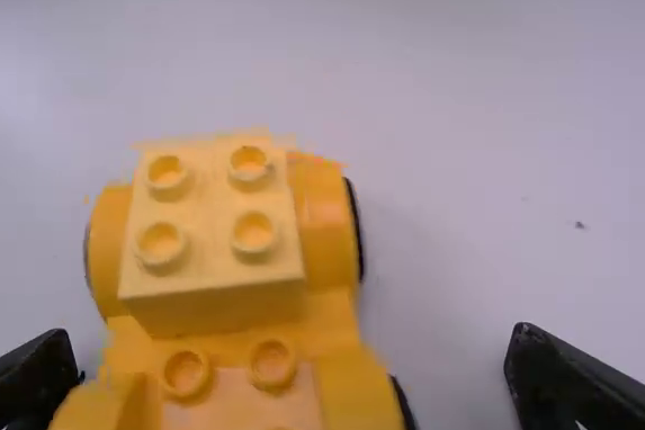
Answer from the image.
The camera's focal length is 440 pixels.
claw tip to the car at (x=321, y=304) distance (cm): 1.6
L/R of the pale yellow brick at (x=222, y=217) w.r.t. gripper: left
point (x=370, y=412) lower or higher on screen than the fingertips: lower
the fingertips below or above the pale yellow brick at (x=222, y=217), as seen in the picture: below
